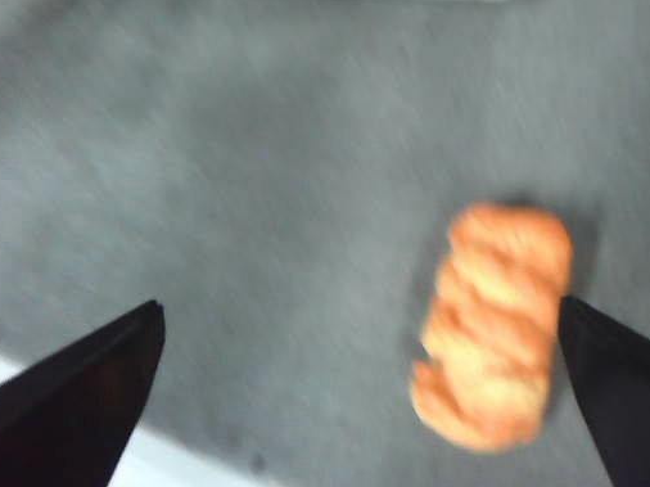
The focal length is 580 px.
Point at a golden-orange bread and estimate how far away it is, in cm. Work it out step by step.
Pixel: (495, 325)
Opposite edges: (469, 449), (511, 207)
Size in the image = sqrt((511 - 469)**2 + (449 - 207)**2) = 246 px
Physical size ~ 11.0 cm
Distance = focal length * physical size / size in the image = 580 * 11.0 / 246 = 25.9 cm
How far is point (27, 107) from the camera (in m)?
0.461
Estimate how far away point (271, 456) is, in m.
0.305
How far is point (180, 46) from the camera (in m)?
0.423
